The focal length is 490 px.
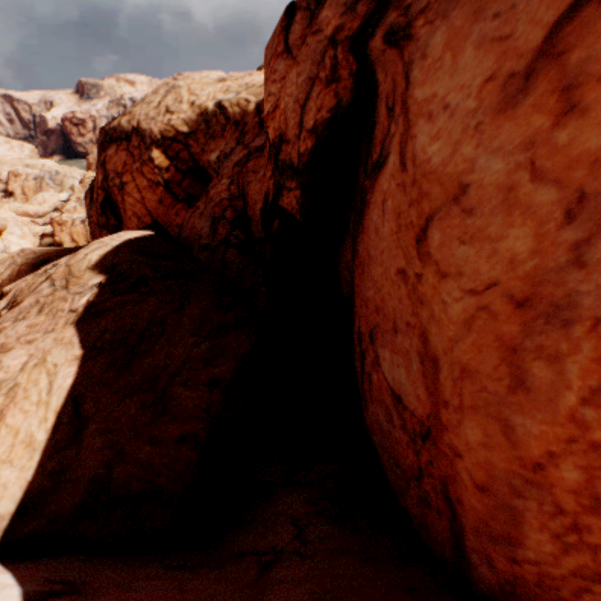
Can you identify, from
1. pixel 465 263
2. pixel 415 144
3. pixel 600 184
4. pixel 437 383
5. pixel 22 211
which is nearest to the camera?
pixel 600 184

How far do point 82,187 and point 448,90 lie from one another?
72505 millimetres

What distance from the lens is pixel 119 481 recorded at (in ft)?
31.4

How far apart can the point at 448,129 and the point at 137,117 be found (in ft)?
56.3

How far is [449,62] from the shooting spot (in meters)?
6.86

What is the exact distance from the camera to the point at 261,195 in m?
15.2

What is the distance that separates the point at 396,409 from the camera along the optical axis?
8386 mm

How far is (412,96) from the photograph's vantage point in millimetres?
7771

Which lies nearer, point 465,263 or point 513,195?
point 513,195

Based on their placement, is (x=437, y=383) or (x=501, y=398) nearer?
(x=501, y=398)

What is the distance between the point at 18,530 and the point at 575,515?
913 centimetres

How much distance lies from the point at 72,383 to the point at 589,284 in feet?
33.5

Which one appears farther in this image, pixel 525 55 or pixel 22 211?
pixel 22 211

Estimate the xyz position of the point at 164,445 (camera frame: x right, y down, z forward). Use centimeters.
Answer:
(-290, 302, 1003)

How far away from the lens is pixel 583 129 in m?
4.79

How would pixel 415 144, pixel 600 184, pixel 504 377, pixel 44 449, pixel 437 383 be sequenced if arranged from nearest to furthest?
pixel 600 184
pixel 504 377
pixel 437 383
pixel 415 144
pixel 44 449

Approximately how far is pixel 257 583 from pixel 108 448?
427cm

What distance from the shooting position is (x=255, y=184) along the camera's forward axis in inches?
615

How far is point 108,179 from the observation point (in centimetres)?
2110

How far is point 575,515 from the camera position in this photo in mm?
5014

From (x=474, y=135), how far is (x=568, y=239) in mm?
2047

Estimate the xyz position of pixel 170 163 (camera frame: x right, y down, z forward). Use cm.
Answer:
(-531, -560, 1888)

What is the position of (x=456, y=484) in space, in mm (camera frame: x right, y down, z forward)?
(1858, 2253, 6425)
